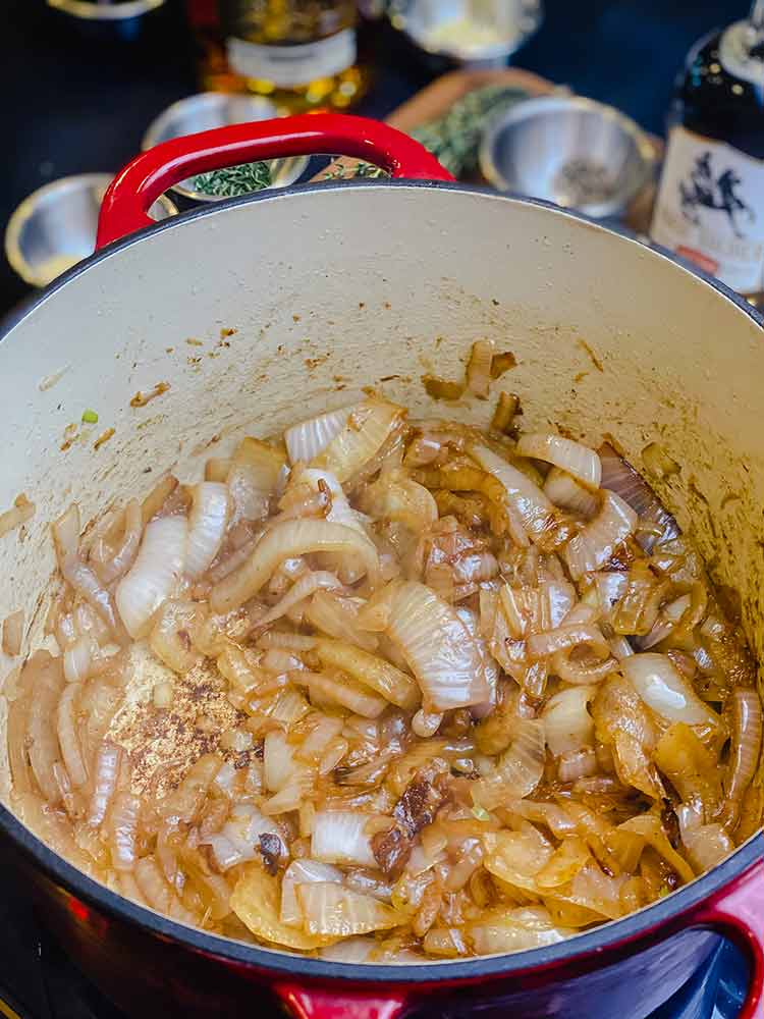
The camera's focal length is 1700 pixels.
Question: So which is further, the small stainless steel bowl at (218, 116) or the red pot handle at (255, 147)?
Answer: The small stainless steel bowl.

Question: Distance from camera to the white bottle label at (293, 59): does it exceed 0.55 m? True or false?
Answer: True.

